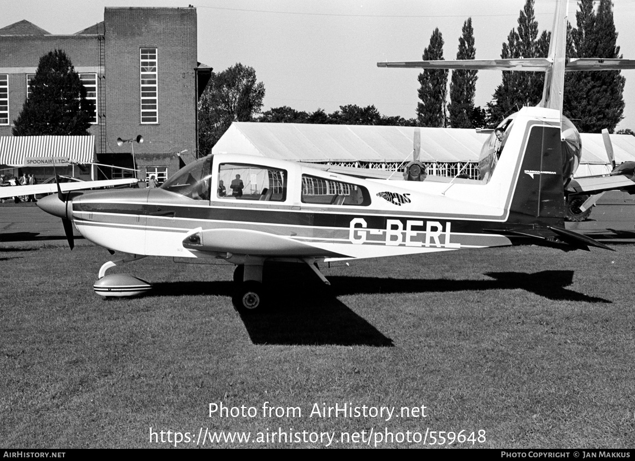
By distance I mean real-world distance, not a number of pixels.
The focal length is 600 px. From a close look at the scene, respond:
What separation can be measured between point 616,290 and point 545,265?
2.67 metres

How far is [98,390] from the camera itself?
500cm

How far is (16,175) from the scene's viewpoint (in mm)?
41656

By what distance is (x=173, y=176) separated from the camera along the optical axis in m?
8.27

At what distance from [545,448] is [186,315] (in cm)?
475

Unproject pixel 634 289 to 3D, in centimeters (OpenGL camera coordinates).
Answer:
(488, -90, -930)

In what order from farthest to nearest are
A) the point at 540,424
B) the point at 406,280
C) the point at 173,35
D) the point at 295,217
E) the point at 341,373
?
1. the point at 173,35
2. the point at 406,280
3. the point at 295,217
4. the point at 341,373
5. the point at 540,424

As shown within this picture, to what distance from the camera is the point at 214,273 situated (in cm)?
1066

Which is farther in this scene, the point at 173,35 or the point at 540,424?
the point at 173,35

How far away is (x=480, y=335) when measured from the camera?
22.4ft

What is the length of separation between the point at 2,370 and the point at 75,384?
0.79m

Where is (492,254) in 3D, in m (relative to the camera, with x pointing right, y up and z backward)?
(3.87, -0.53, -13.35)

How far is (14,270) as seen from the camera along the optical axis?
35.2ft

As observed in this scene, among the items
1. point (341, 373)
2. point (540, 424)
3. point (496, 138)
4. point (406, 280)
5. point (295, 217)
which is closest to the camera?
point (540, 424)

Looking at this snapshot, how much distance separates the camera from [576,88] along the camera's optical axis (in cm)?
5259

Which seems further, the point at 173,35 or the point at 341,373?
the point at 173,35

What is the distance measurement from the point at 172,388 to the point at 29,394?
3.68ft

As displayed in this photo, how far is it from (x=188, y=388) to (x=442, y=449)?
7.16ft

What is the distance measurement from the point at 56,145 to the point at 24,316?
1463 inches

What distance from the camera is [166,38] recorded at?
4269 centimetres

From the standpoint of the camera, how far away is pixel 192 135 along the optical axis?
4394 centimetres

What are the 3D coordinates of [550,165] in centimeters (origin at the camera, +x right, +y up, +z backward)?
(344, 97, -893)

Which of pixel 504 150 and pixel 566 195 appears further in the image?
pixel 566 195
